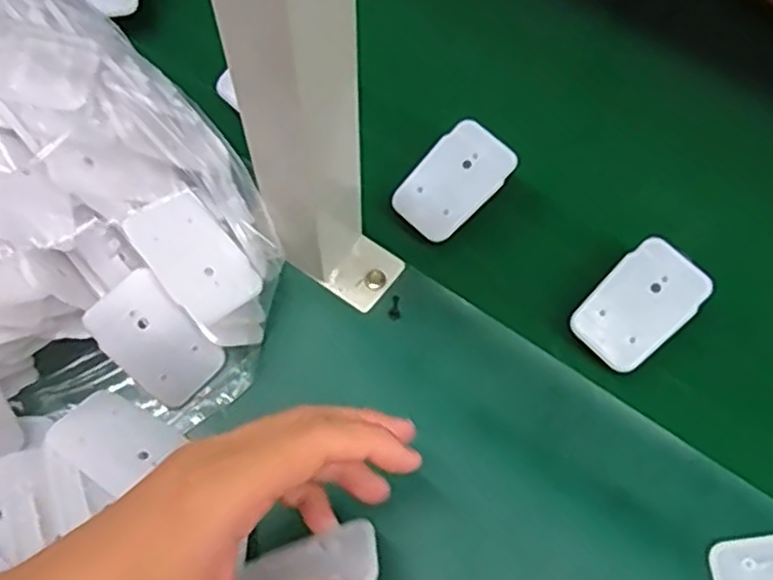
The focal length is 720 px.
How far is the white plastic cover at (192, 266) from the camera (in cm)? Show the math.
Edges: (152, 203), (234, 311)
True span ≈ 6.8 cm
Span in the image = sqrt((234 - 152)^2 + (311 - 203)^2) = 136 px
Depth = focal length * true span / span in the image = 720 * 6.8 / 136 = 36.0 cm
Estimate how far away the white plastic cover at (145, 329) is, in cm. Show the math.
Edges: (109, 291), (200, 389)
True span ≈ 6.8 cm
Span in the image = sqrt((200 - 109)^2 + (389 - 291)^2) = 134 px
Depth = focal length * true span / span in the image = 720 * 6.8 / 134 = 36.5 cm
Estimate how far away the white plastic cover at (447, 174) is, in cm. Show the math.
Edges: (493, 135), (413, 227)
True span ≈ 7.0 cm
Span in the image = sqrt((493 - 413)^2 + (227 - 135)^2) = 122 px
Depth = focal length * true span / span in the image = 720 * 7.0 / 122 = 41.3 cm
